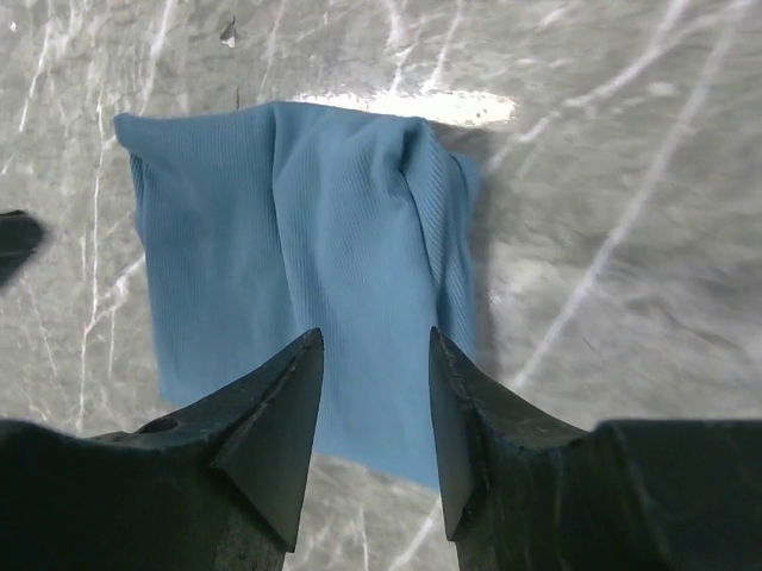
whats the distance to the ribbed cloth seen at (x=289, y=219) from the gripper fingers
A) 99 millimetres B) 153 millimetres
A) 99 millimetres
